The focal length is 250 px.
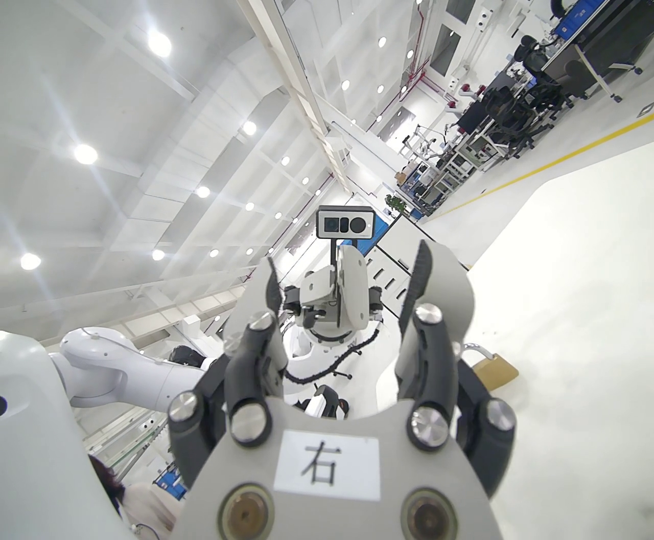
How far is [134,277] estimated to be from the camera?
4697mm

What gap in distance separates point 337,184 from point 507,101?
14.514 ft

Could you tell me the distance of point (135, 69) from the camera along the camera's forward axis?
2520mm

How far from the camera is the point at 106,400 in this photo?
43.4cm

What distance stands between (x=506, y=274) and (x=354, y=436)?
489 mm

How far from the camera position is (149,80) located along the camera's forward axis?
9.013ft

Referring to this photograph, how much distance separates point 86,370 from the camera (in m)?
0.411

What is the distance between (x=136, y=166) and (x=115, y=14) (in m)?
1.856

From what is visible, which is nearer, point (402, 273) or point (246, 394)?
point (246, 394)

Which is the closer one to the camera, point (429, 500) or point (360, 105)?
point (429, 500)

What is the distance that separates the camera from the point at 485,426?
6.8 centimetres

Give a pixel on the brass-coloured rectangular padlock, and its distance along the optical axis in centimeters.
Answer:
(495,372), 28.6 centimeters

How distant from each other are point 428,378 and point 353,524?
0.130 feet

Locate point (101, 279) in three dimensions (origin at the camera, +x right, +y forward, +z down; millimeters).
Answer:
(-4075, 4187, 377)

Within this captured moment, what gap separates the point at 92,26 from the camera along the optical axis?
6.294 ft

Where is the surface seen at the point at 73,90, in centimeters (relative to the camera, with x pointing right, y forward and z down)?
(-259.9, 221.4, -171.1)

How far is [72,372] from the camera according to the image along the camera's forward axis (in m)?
0.398

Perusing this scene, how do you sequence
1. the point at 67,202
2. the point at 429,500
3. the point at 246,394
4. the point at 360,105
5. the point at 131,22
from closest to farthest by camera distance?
the point at 429,500, the point at 246,394, the point at 131,22, the point at 67,202, the point at 360,105
